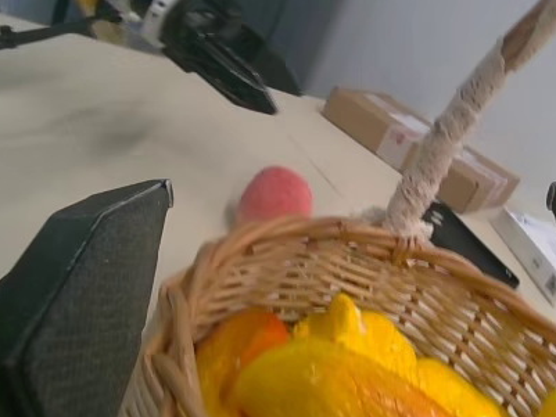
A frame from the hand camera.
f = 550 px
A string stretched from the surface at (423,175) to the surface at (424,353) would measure 103 millimetres.
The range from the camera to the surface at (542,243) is 643 millimetres.
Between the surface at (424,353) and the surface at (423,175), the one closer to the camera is the surface at (423,175).
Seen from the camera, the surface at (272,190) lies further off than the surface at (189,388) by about 250 millimetres.
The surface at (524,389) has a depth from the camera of 269 millimetres.
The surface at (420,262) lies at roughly 281 millimetres from the camera.
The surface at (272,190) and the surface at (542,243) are 411 millimetres apart.
